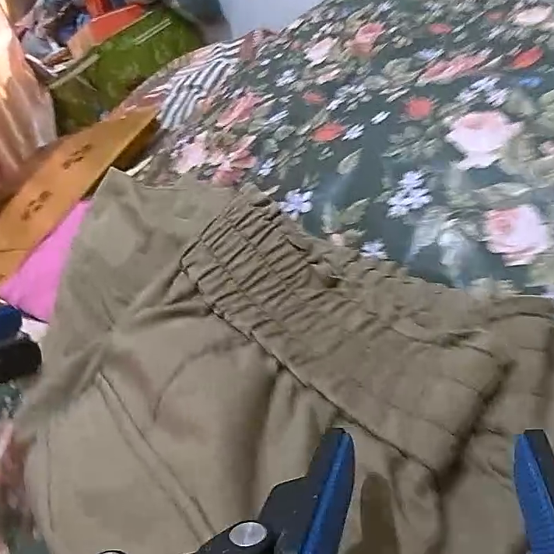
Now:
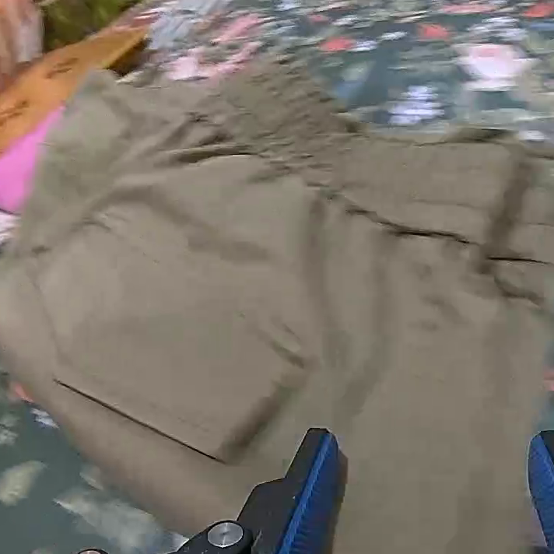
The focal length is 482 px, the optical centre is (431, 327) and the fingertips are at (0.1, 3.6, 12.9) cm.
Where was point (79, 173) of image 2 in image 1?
[105, 287]
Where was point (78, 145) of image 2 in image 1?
[99, 258]
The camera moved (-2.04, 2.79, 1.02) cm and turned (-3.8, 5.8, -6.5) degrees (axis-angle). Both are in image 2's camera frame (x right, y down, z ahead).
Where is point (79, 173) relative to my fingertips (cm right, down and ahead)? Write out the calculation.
In image 1: (105, 287)
Lens distortion: too large to triangulate
Depth by eye ≈ 20.1 cm
Right of the camera ≈ -19.2 cm
Down from the camera ≈ -8.4 cm
Offset = (right, down, depth) − fingertips = (-19.2, -8.4, 20.1) − (0.1, 3.6, 12.9) = (-19.3, -12.0, 7.2) cm
Would closing now pinch that exact spot? no
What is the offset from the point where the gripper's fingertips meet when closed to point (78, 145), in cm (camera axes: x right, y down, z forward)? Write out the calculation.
In image 1: (99, 258)
Lens distortion: too large to triangulate
Depth by eye ≈ 21.0 cm
Right of the camera ≈ -20.6 cm
Down from the camera ≈ -10.6 cm
Offset = (right, down, depth) − fingertips = (-20.6, -10.6, 21.0) − (0.1, 3.6, 12.9) = (-20.7, -14.2, 8.1) cm
Would closing now pinch that exact spot? no
